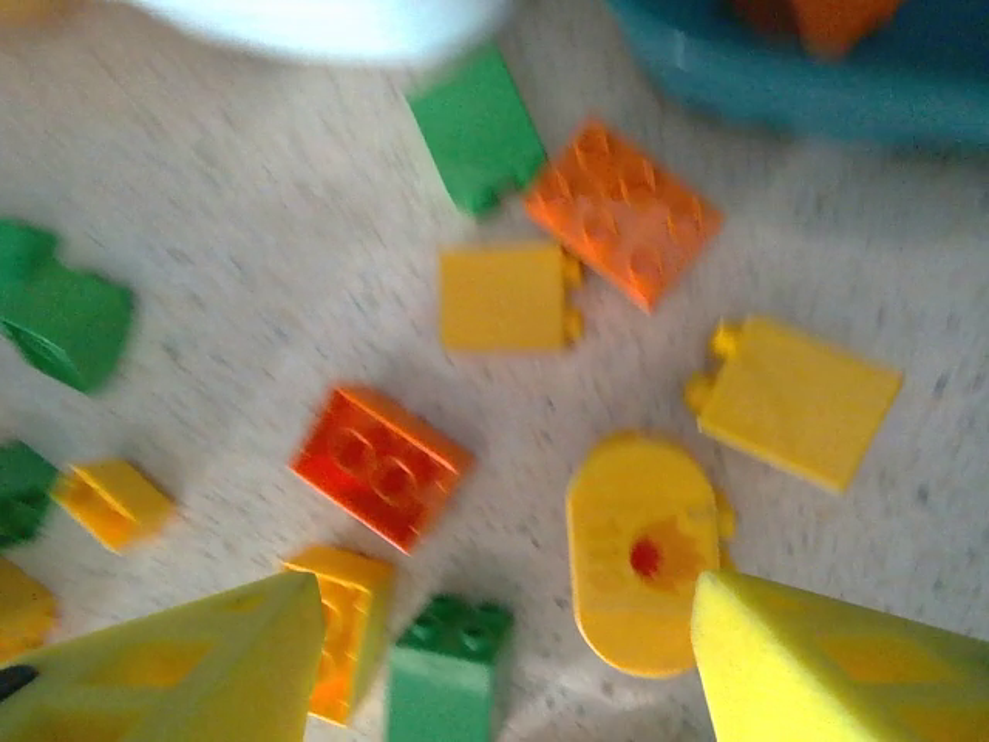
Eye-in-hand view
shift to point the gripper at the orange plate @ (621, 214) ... right 33 mm; up 39 mm
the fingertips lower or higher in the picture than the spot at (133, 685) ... higher
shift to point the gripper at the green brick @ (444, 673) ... left 17 mm; down 80 mm
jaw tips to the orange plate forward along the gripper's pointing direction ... 101 mm
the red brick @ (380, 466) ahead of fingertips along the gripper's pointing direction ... 86 mm
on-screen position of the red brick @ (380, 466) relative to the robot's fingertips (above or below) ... above
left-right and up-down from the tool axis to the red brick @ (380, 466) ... left 37 mm; down 34 mm
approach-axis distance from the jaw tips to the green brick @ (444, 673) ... 49 mm
